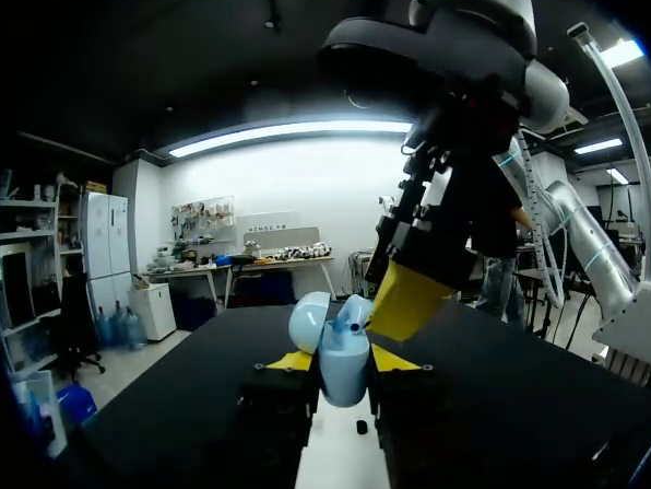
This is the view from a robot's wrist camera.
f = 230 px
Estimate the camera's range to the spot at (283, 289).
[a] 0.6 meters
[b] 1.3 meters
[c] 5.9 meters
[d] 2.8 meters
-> [d] 2.8 meters
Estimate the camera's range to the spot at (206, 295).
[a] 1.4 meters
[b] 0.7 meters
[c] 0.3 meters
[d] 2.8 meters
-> [d] 2.8 meters
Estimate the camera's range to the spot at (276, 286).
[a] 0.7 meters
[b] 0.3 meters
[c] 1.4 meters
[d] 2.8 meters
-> [d] 2.8 meters
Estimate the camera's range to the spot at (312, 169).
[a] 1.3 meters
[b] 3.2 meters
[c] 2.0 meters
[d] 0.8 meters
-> [b] 3.2 meters
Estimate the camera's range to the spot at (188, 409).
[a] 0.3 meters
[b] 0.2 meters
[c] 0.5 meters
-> [b] 0.2 meters
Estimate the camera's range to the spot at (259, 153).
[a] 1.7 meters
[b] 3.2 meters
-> [b] 3.2 meters
